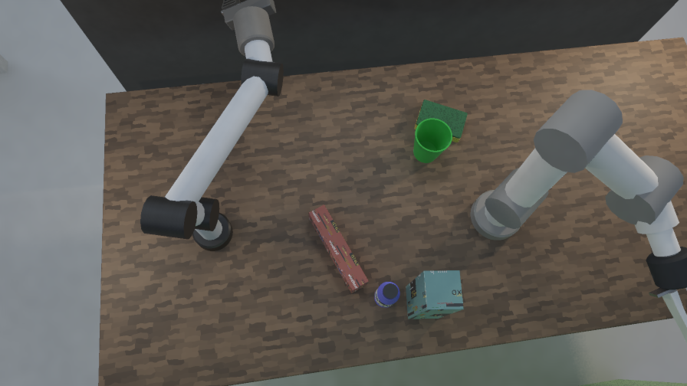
distance from camera to the box at pixel (338, 249) ... 1.017 meters
the sponge at pixel (445, 115) or the bottle at pixel (386, 294) in front ... the bottle
distance from camera to the spot at pixel (382, 364) ... 1.765 meters
depth at the spot at pixel (440, 109) ... 1.160 meters
